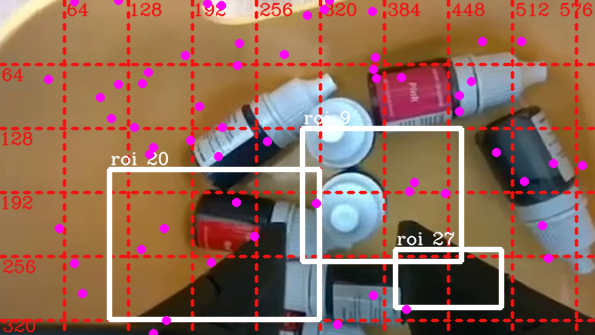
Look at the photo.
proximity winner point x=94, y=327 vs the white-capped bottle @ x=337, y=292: point x=94, y=327
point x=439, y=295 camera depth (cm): 7.7
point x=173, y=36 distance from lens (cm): 9.6
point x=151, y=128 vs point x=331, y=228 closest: point x=331, y=228
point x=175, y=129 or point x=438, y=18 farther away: point x=175, y=129
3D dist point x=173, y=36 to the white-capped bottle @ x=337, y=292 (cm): 8.1
